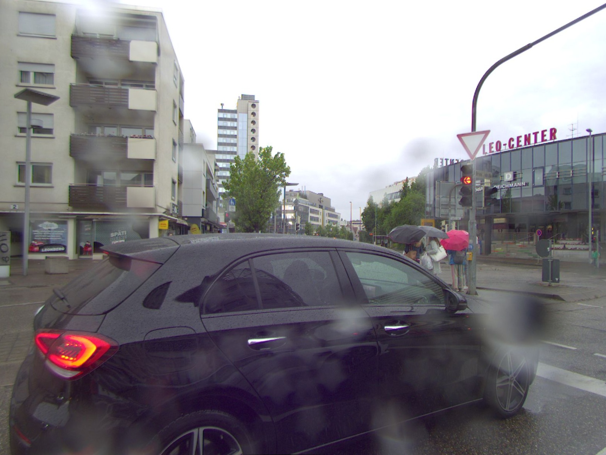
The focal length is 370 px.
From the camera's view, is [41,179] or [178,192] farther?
[178,192]

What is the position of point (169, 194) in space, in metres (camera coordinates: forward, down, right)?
(26.14, -2.25, -9.55)

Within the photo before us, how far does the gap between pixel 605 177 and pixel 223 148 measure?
122 feet

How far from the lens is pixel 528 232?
45591 millimetres

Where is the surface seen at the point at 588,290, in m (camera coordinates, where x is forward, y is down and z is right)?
(11.03, 1.73, 8.12)

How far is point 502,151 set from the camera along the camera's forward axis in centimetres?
986

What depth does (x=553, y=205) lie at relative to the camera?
39.9m

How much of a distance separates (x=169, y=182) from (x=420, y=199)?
1822 inches

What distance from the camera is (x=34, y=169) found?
24.5m

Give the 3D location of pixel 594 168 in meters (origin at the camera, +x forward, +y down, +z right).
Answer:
(37.55, -5.47, 28.20)

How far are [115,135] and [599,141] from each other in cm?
4249

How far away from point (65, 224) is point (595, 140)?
150ft

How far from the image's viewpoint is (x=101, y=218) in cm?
2140

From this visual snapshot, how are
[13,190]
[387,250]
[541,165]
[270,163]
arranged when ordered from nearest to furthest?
[387,250], [13,190], [270,163], [541,165]

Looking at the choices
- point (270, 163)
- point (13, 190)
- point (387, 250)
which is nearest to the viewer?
point (387, 250)

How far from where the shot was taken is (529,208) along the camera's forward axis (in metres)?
42.6

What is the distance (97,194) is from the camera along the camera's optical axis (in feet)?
68.6

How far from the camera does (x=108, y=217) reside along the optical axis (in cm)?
2138

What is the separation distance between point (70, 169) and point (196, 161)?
39.2 ft

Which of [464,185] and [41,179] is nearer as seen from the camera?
[41,179]

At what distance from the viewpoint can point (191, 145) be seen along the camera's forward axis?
31908 millimetres

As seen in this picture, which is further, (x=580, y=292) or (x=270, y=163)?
(x=270, y=163)

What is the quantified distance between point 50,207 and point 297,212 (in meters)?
16.8
